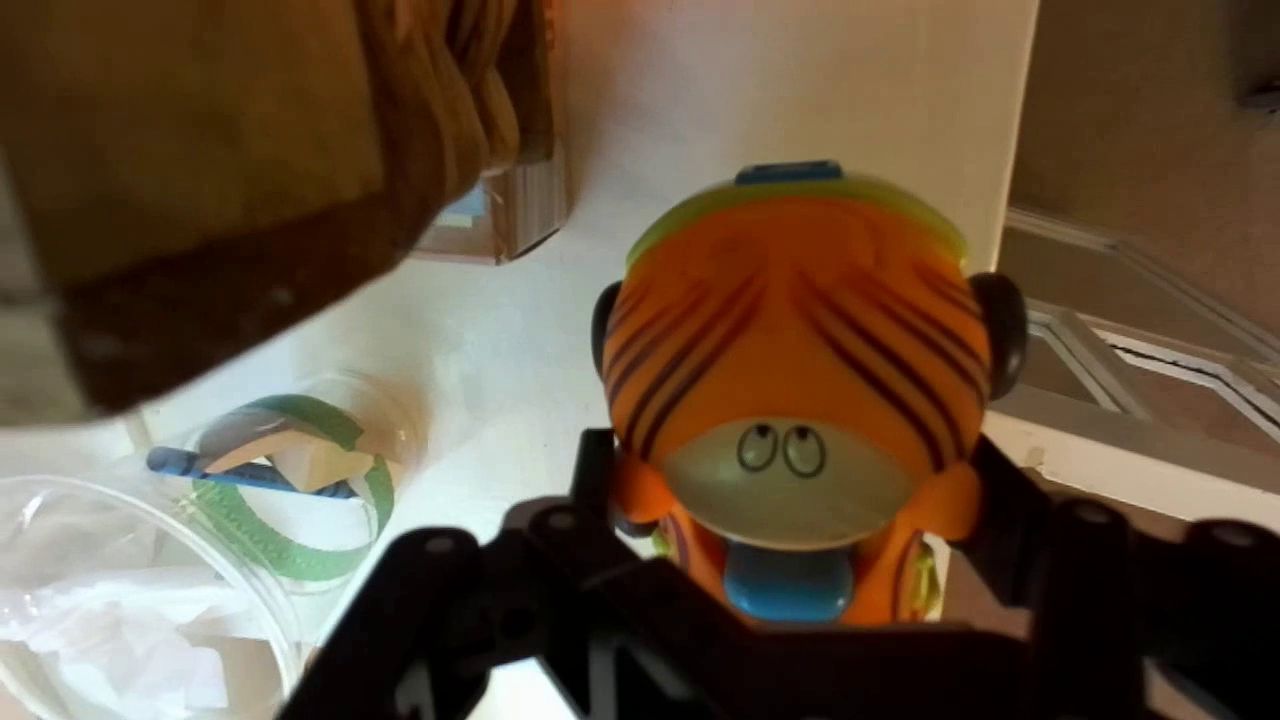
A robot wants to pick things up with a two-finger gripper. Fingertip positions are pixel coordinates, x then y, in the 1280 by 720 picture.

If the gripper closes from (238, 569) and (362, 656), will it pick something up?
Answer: Yes

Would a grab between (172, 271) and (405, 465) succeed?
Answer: No

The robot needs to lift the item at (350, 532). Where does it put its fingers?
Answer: [[169, 401], [378, 581]]

